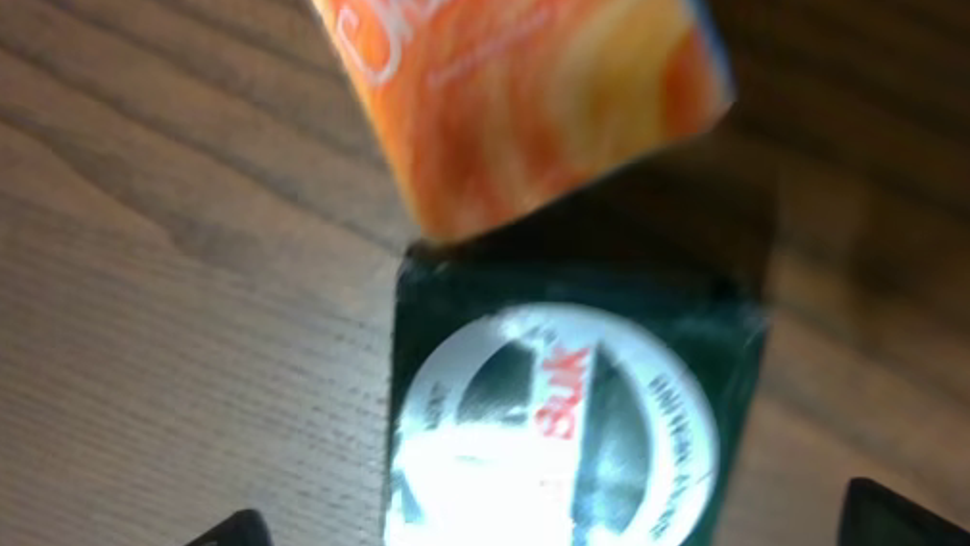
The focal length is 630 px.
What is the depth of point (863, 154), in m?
0.111
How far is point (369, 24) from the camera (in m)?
0.089
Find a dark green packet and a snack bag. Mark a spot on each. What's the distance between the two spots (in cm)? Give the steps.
Dark green packet: pixel (575, 379), depth ≈ 10.7 cm
Snack bag: pixel (533, 77), depth ≈ 8.7 cm
Difference across the image ≈ 4.5 cm
Depth difference = 10.7 - 8.7 = 2.0 cm
Distance = √(difference across the image² + depth difference²) = √(4.5² + 2.0²) = 4.9 cm
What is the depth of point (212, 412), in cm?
15.0
